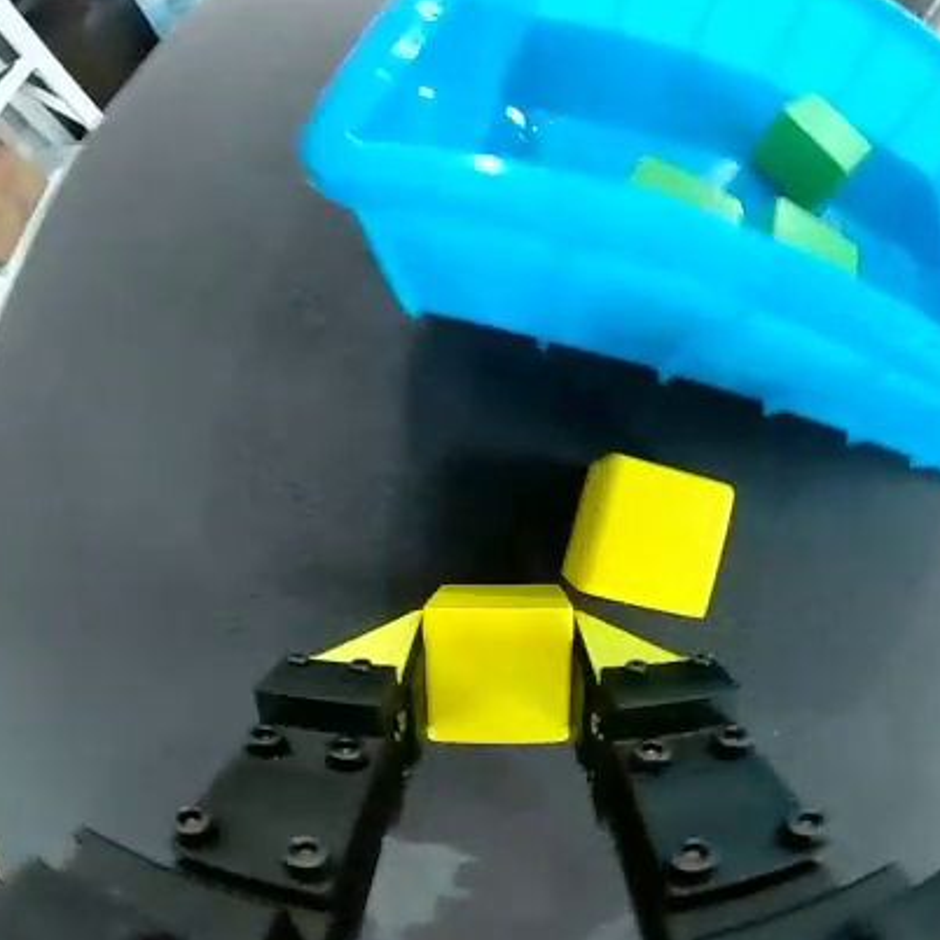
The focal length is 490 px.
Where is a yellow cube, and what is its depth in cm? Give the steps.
Pixel: (653, 522)
Edge pixels: (631, 603), (667, 469)
Apparent span = sqrt((667 - 631)**2 + (603 - 469)**2) = 139 px
Actual span ~ 3.0 cm
Distance = focal length * actual span / apparent span = 490 * 3.0 / 139 = 10.6 cm
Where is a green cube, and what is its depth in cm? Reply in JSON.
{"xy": [810, 148], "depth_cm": 11.4}
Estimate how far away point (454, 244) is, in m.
0.09
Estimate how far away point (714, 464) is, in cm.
13.2
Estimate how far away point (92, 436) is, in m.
0.13
